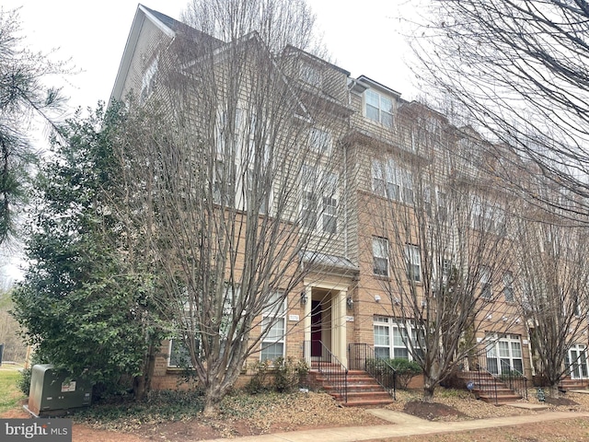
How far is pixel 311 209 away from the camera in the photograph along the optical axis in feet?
28.7

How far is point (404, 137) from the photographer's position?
38.7ft

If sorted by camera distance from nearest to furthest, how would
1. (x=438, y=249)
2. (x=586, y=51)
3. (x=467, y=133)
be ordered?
1. (x=586, y=51)
2. (x=467, y=133)
3. (x=438, y=249)

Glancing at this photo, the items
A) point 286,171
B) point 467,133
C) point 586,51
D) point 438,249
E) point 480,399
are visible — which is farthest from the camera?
point 480,399

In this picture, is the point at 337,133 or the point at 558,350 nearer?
the point at 337,133

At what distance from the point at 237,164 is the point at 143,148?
1.97 meters

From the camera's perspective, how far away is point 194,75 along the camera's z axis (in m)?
8.50

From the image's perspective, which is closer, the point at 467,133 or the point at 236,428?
the point at 467,133

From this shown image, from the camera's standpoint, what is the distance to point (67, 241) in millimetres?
8828

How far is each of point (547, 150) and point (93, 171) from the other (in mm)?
8620

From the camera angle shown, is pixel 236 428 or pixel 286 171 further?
pixel 286 171

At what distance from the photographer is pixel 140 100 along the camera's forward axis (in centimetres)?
1058

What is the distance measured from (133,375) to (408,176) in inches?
326

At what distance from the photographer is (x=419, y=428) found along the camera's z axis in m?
8.94

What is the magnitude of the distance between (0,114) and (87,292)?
3356mm

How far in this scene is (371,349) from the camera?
13945 mm

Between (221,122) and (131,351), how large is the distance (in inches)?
190

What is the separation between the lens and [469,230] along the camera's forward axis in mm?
10859

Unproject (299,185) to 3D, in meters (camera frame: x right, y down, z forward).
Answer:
(0.11, -0.75, 8.87)

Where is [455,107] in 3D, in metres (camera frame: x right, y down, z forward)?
(2.62, -1.85, 6.86)

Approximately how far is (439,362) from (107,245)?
8.58 m

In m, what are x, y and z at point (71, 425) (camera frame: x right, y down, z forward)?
(-3.57, 3.27, 6.73)

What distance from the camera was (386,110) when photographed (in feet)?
57.4
